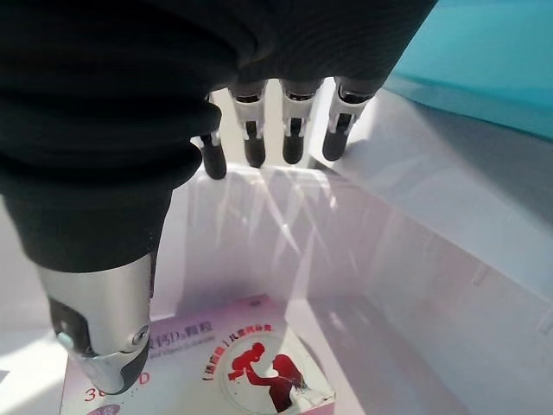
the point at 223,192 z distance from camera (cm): 18.3
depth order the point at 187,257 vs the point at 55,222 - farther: point at 187,257
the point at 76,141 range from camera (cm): 3.4
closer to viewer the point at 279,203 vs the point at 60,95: point at 60,95
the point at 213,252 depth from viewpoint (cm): 19.9
